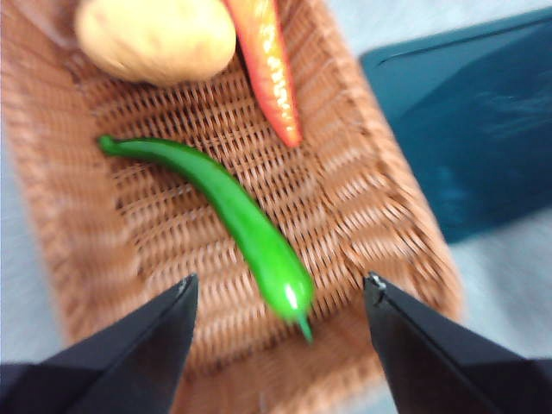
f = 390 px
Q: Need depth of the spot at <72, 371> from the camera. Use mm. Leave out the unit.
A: 67
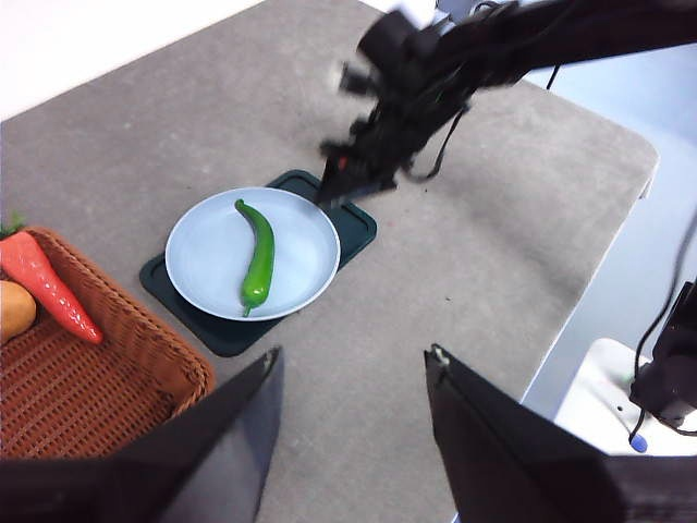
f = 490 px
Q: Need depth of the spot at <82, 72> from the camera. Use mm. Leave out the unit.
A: 763
